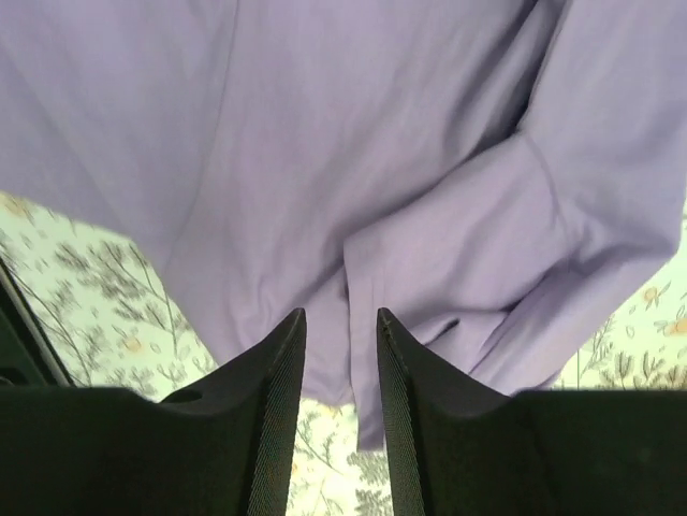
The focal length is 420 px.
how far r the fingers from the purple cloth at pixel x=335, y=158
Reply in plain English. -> About 100 mm from the purple cloth.
